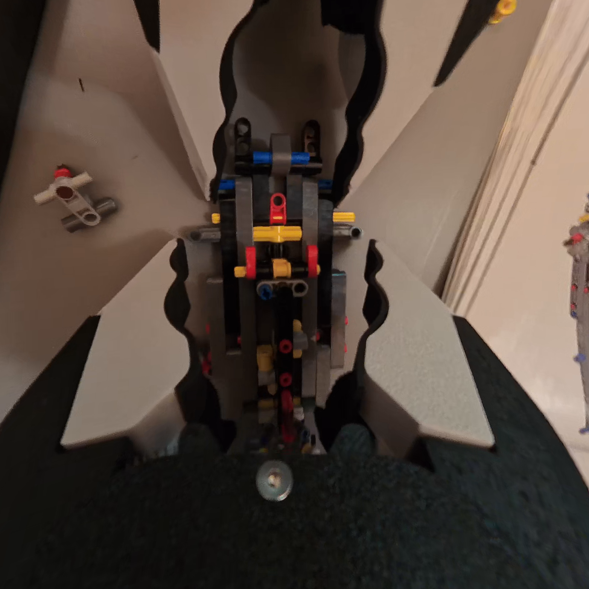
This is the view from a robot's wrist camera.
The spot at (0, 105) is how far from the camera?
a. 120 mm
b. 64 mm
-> a.
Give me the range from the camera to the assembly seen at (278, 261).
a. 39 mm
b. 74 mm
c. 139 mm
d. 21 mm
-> c.
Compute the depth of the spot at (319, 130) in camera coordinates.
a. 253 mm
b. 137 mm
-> b.
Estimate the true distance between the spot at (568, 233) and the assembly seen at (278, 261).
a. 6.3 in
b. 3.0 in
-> a.
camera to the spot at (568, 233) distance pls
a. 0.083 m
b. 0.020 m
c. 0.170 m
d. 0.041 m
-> c.
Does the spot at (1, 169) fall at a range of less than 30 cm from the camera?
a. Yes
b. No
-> a.
